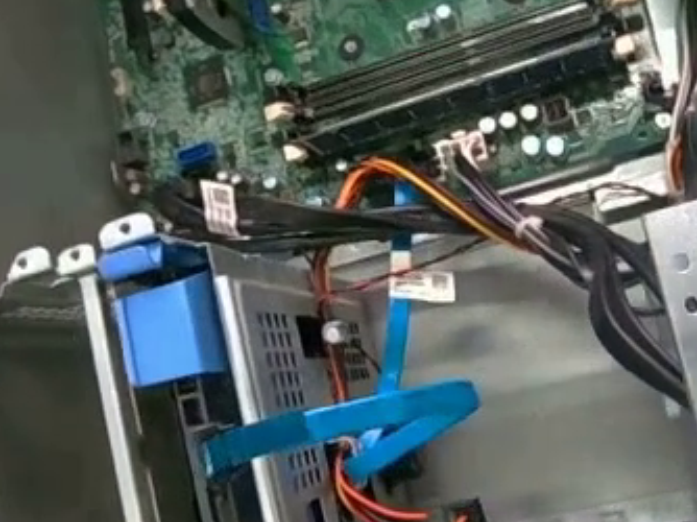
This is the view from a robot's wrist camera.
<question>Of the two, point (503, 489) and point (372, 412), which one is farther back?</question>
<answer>Point (503, 489).</answer>
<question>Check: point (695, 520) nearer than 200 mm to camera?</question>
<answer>Nope.</answer>
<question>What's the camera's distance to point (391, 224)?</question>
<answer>Around 306 mm.</answer>
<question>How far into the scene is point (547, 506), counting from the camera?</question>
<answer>Around 347 mm.</answer>
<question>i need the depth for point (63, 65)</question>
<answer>Around 380 mm.</answer>
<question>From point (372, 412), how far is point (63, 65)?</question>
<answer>Around 259 mm.</answer>
